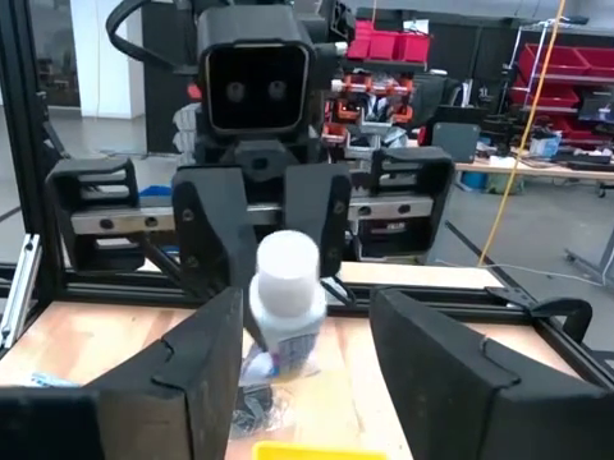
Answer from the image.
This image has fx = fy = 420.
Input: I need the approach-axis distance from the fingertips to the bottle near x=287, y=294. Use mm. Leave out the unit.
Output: 6
